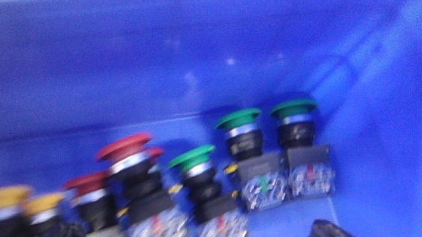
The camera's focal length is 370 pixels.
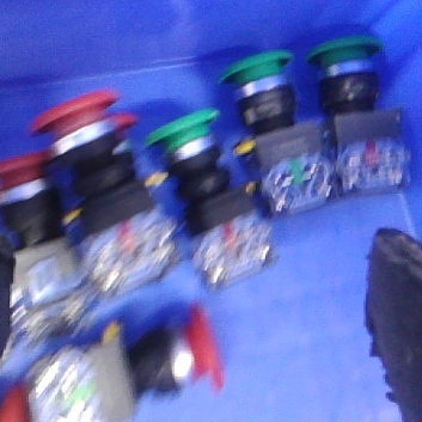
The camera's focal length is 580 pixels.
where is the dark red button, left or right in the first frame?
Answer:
Left
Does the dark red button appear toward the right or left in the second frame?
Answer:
Left
